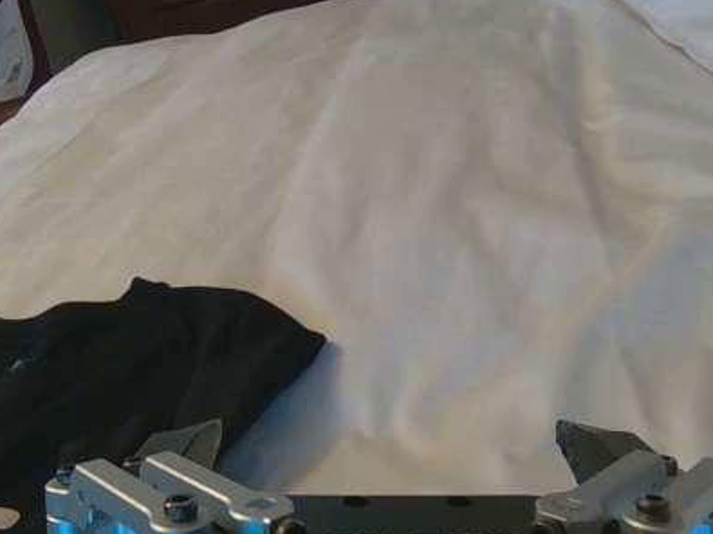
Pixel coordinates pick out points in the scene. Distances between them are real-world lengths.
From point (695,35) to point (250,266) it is 45.6 cm.
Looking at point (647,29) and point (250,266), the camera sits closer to point (250,266).
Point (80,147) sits 94.7 cm from the camera.
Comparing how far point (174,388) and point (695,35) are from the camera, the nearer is point (174,388).
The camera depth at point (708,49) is 62.0 cm.
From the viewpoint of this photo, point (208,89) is 102.4 cm away.
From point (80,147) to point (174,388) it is 59.7 cm.
